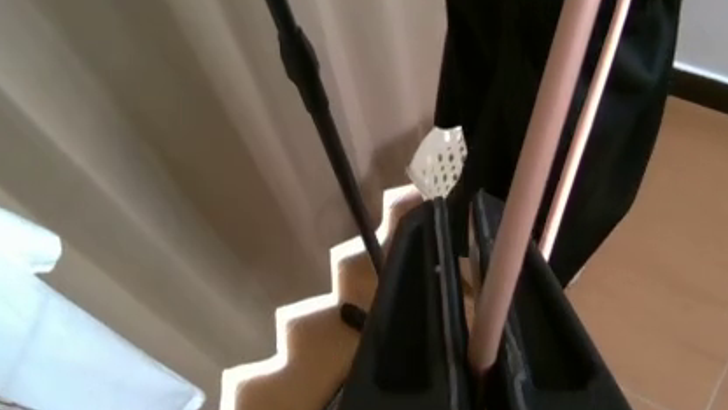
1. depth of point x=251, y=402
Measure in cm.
123.7 centimetres.
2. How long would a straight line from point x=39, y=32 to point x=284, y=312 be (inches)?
31.7 inches.
